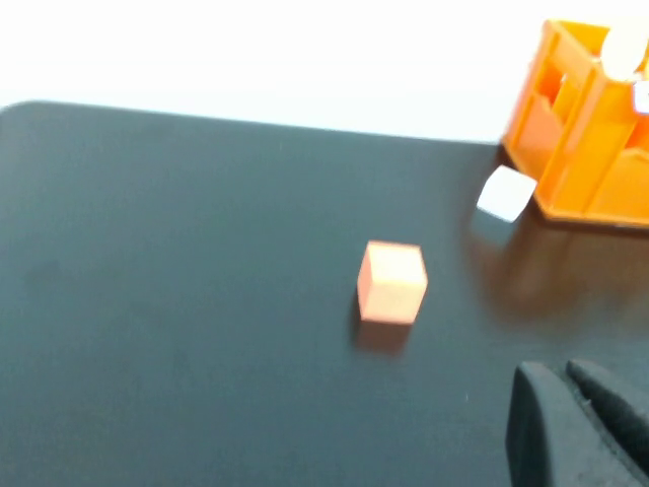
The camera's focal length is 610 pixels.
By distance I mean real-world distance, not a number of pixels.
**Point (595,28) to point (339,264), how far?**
35.5 cm

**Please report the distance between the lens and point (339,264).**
46.6 cm

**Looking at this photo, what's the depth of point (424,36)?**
59.7 cm

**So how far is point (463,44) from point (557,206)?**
18.5 cm

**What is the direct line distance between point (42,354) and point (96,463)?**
8.3 cm

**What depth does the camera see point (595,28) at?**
58.9 cm

